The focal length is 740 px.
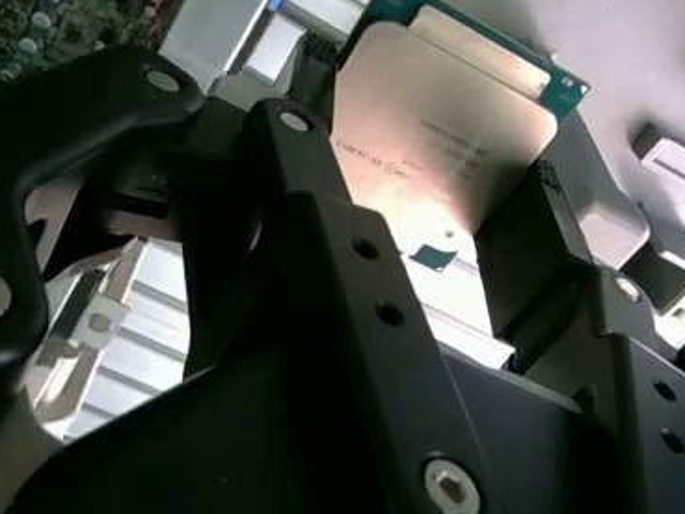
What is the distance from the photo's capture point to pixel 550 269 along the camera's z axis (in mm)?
128

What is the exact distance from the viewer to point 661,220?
39.6cm

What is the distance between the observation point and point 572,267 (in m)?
0.125

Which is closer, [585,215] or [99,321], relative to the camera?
[585,215]

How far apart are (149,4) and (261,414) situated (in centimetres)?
28.3

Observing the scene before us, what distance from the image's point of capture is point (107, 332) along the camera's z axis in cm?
25.9

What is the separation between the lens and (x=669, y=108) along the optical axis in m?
0.361

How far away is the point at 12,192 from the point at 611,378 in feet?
0.249

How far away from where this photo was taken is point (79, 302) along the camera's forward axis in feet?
0.827

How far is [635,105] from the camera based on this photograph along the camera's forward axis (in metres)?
0.360

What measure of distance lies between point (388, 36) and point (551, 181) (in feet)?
0.146

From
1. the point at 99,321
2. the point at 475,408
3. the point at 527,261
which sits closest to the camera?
the point at 475,408

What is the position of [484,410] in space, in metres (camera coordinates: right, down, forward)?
(0.016, 0.017, 0.086)

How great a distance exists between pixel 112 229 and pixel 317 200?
0.109 feet

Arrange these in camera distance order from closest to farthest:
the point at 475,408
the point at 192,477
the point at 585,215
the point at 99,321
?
1. the point at 192,477
2. the point at 475,408
3. the point at 585,215
4. the point at 99,321

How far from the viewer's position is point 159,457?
6.5 cm

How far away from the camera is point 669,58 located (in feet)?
1.130

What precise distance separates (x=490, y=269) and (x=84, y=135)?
0.085 meters

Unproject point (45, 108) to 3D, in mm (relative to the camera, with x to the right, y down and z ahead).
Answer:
(-38, -19, 92)

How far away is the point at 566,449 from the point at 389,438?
30mm

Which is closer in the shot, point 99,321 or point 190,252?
point 190,252

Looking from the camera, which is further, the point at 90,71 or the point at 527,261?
the point at 527,261

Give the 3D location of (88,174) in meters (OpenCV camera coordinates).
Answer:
(-0.033, -0.011, 0.095)
